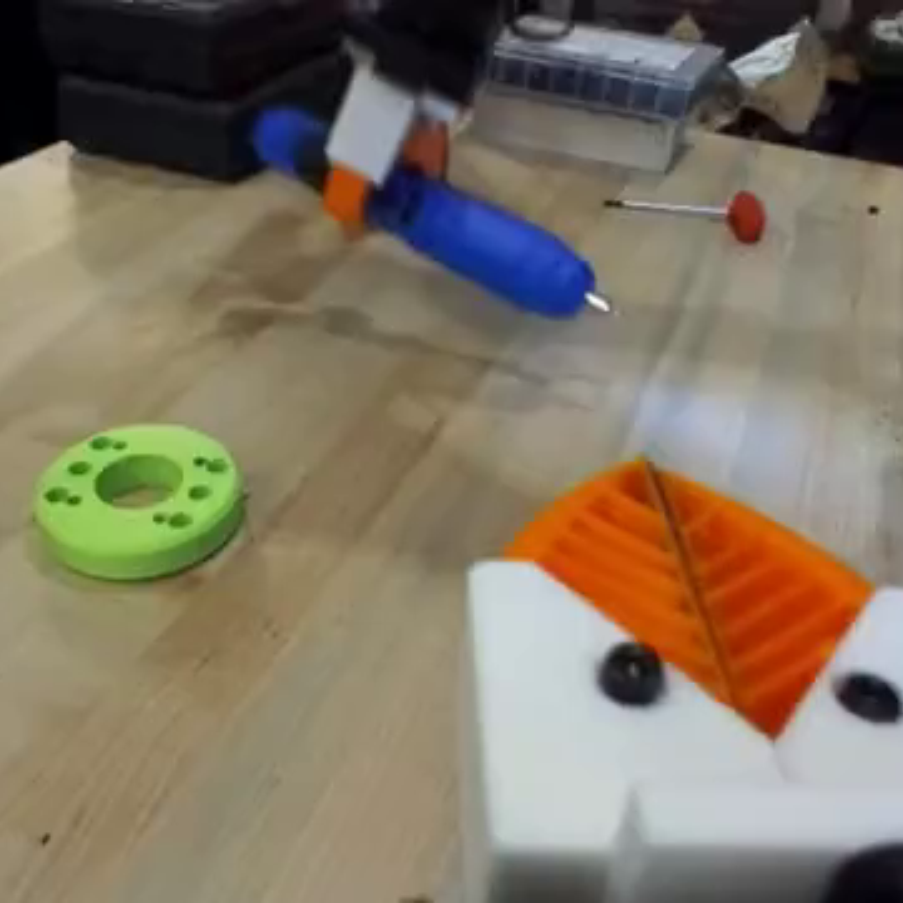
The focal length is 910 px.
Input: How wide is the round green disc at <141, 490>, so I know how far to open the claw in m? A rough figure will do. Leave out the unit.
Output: 0.09
